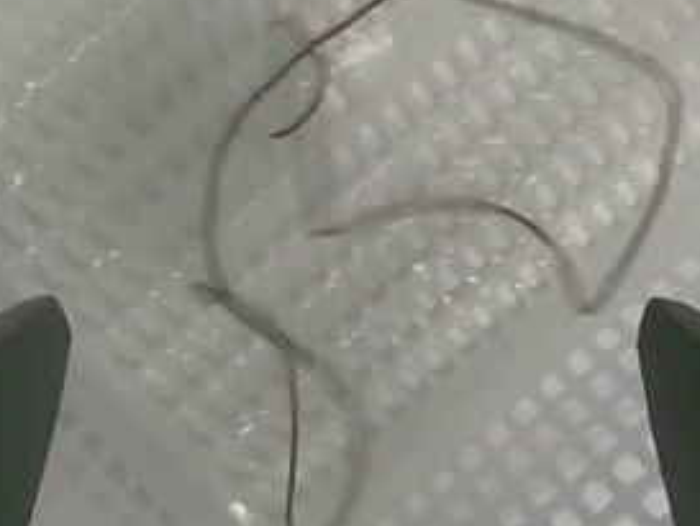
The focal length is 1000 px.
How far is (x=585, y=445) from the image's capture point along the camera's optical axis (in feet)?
0.87

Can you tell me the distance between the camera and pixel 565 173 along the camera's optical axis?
304mm

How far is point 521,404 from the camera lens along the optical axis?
291mm

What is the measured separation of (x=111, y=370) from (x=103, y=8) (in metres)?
0.11

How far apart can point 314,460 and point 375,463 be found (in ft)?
0.06

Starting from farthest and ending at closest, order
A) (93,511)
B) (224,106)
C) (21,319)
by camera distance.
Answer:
(224,106) → (93,511) → (21,319)

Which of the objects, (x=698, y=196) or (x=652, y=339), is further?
(x=698, y=196)

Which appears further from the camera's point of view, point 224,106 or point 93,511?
point 224,106

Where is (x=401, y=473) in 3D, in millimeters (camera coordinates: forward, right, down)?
(300, 15, 63)

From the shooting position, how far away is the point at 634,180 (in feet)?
1.01

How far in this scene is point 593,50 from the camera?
11.82 inches

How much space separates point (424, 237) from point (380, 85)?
0.156ft

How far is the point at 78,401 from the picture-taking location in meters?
0.29

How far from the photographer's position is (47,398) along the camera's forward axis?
141 mm

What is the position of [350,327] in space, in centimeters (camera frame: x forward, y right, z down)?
(30.3, 0.0, 1.9)

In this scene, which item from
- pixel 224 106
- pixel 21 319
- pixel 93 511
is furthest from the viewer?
pixel 224 106

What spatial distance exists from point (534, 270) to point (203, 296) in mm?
102

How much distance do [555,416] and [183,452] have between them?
111 millimetres

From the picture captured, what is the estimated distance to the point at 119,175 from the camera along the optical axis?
289mm

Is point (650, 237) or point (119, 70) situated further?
point (650, 237)

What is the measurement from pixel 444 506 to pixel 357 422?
4.0 cm

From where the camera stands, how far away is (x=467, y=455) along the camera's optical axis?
0.29m

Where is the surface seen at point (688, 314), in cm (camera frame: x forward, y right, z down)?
(13.7, 4.7, 0.7)
